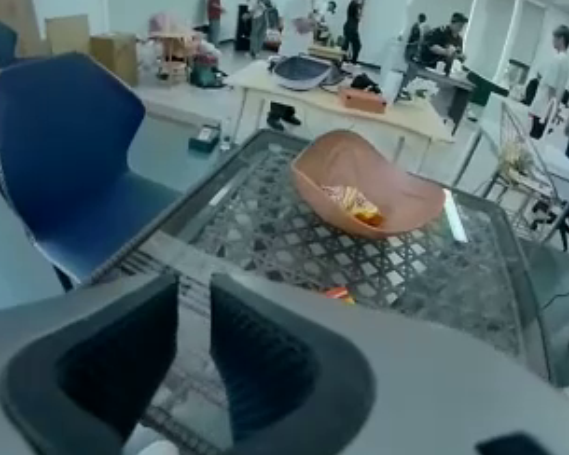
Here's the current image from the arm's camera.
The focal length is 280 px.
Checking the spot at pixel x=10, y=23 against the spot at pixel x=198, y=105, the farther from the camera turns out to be the spot at pixel x=198, y=105.
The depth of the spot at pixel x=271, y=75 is six feet.
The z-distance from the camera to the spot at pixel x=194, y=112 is eight feet.
